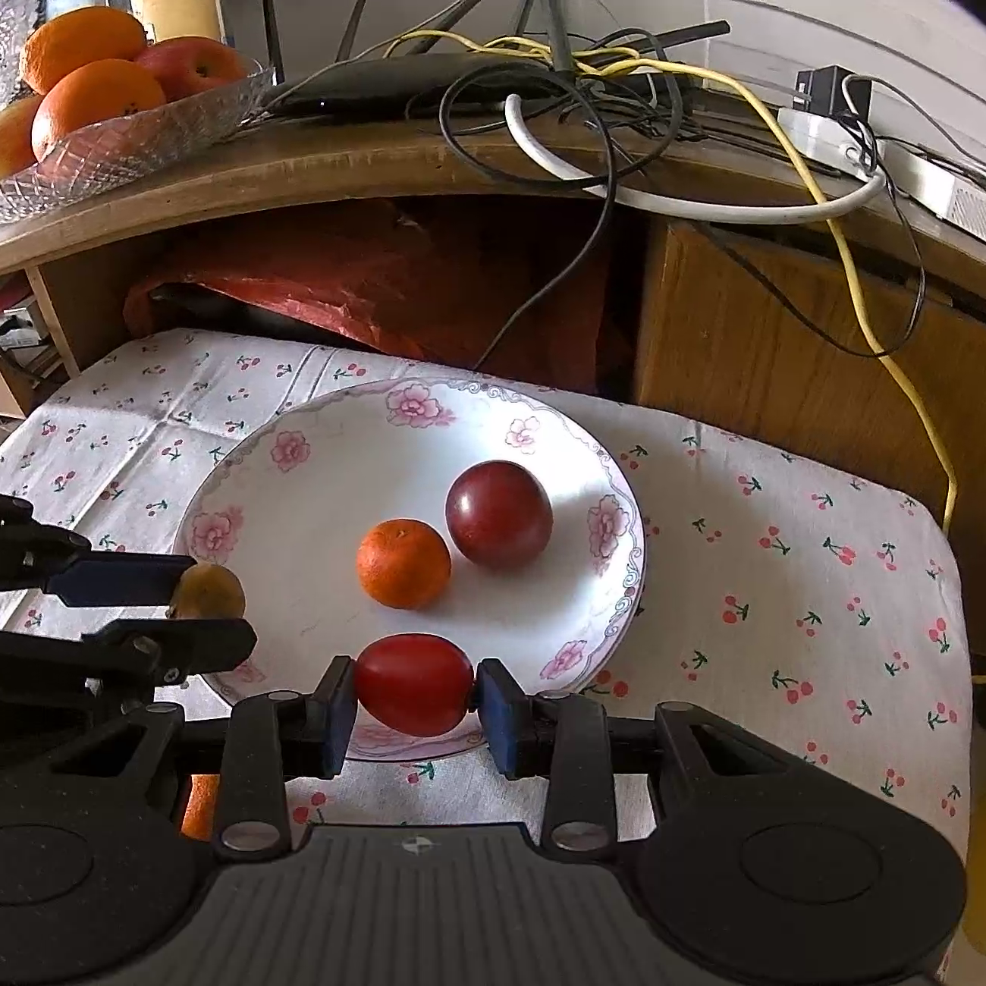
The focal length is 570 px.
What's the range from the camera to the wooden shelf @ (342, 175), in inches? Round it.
~8 inches
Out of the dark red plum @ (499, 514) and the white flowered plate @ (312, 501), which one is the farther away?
the white flowered plate
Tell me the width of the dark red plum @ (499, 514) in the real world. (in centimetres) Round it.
~4 centimetres
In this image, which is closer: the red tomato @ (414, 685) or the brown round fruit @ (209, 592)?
the red tomato
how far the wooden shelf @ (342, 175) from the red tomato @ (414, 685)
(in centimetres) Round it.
~22 centimetres
